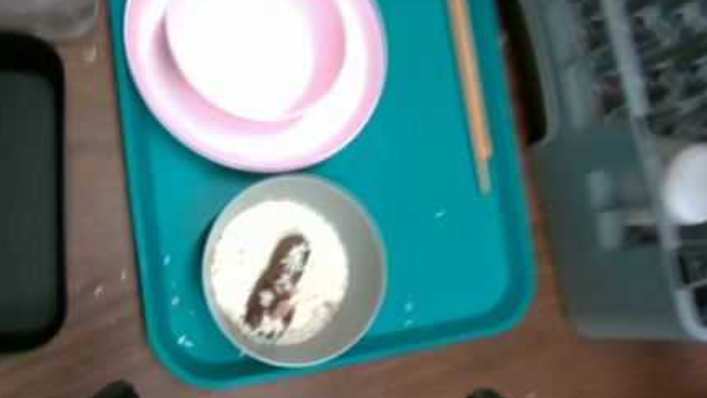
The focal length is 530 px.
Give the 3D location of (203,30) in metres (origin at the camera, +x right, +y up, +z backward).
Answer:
(-0.101, 0.113, -0.352)

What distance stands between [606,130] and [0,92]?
42.1 centimetres

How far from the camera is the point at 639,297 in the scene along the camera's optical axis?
40.8 centimetres

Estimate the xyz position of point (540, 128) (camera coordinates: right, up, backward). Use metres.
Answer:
(0.156, 0.059, -0.465)

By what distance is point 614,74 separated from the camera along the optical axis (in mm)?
404

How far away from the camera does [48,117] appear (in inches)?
12.94

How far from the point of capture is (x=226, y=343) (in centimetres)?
35.2

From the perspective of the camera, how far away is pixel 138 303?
336 millimetres

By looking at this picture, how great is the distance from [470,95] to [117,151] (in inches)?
11.05

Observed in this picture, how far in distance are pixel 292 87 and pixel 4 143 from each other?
18.9cm

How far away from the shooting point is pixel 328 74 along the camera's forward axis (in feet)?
1.197

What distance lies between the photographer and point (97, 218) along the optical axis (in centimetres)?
33.4

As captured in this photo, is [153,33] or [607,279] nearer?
[153,33]

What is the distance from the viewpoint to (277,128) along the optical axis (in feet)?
1.213

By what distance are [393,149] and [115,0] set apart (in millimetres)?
227

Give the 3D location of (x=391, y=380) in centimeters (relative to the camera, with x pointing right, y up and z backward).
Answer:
(2.8, -13.7, -39.8)

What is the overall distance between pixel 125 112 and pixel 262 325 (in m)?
0.166

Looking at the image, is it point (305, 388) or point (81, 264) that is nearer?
point (81, 264)

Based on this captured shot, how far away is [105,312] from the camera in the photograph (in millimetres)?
328

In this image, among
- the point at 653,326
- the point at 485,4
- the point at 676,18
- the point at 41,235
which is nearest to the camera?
the point at 41,235

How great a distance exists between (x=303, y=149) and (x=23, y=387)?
23.7 centimetres

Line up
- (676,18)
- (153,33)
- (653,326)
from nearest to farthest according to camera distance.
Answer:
(153,33) < (653,326) < (676,18)
